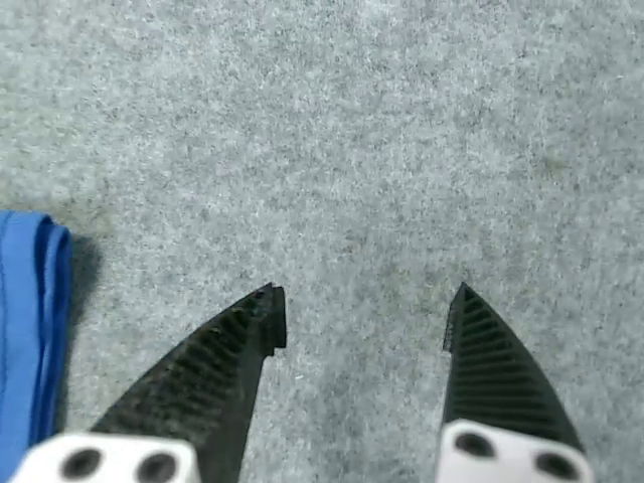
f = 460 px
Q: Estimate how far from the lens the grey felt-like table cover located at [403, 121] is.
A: 17.0 cm.
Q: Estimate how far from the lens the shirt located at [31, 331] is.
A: 15.2 cm.
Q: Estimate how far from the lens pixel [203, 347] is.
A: 10.4 cm.
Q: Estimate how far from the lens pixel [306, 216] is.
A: 16.5 cm.
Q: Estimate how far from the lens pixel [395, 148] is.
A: 16.9 cm.
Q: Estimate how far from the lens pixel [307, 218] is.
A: 16.5 cm.
